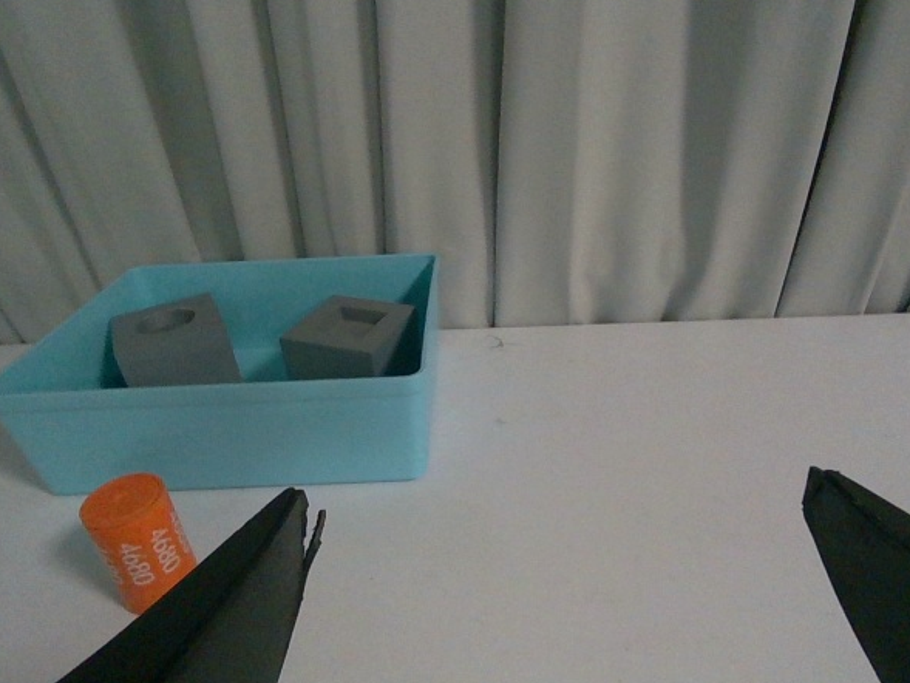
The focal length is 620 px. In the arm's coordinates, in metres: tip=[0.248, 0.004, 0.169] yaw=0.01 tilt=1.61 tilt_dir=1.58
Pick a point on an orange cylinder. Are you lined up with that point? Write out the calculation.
Orange cylinder: at (129, 516)
Spot straight below the gripper: below the image
Error right in the image ≈ -0.218 m
Error up in the image ≈ 0.190 m
Image right, in the arm's axes = (cos(yaw), sin(yaw)) = (cos(0.01), sin(0.01)) = (1.000, 0.010)
Image up, in the arm's axes = (-sin(yaw), cos(yaw)) = (-0.010, 1.000)
Move = error right × image right + error up × image up = -0.218 × (1.000, 0.010) + 0.190 × (-0.010, 1.000) = (-0.220, 0.188) m
New position = tip + move = (0.248, 0.004) + (-0.220, 0.188) = (0.028, 0.192) m
Length of the move = √((-0.220)² + 0.188²) = 0.289 m
Lined up (within 0.02 m)? 0.289 ≥ 0.02, so no
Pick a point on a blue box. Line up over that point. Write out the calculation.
Blue box: at (351, 447)
Spot straight below the gripper: below the image
Error right in the image ≈ -0.115 m
Error up in the image ≈ 0.304 m
Image right, in the arm's axes = (cos(yaw), sin(yaw)) = (cos(0.01), sin(0.01)) = (1.000, 0.010)
Image up, in the arm's axes = (-sin(yaw), cos(yaw)) = (-0.010, 1.000)
Move = error right × image right + error up × image up = -0.115 × (1.000, 0.010) + 0.304 × (-0.010, 1.000) = (-0.118, 0.303) m
New position = tip + move = (0.248, 0.004) + (-0.118, 0.303) = (0.130, 0.307) m
Length of the move = √((-0.118)² + 0.303²) = 0.325 m
Lined up already (within 0.02 m)? 0.325 ≥ 0.02, so no
